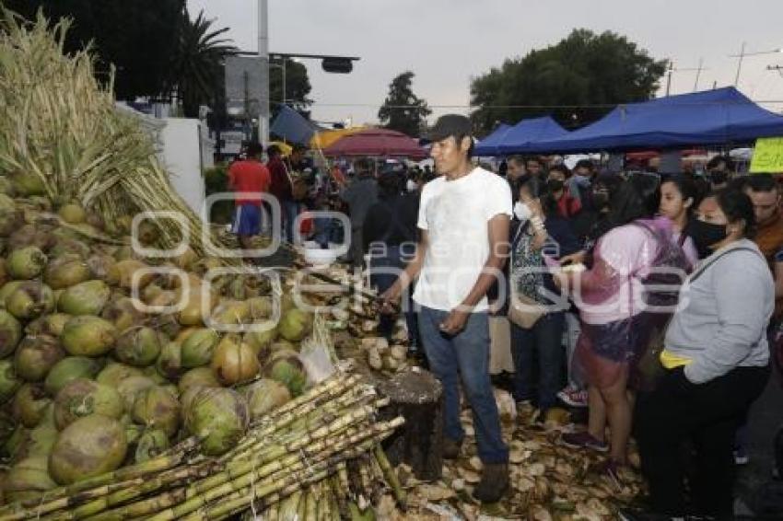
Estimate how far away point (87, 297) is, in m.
2.729
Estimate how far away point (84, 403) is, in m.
2.170
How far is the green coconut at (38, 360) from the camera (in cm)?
248.2
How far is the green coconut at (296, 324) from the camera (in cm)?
283.4
